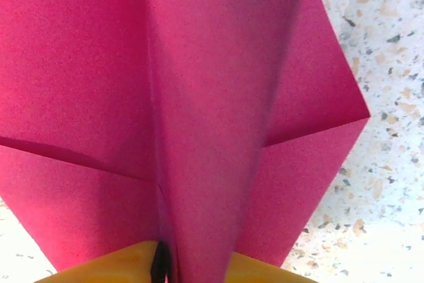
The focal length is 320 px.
If the gripper were to line up with the plane located at column 71, row 103, would it shift left or right? -> left
To line the tool tip up with the plane located at column 71, row 103, do you move up or down in the image? -> up
How far away does the plane located at column 71, row 103 sit from the point where this was shot, in cm? -> 8
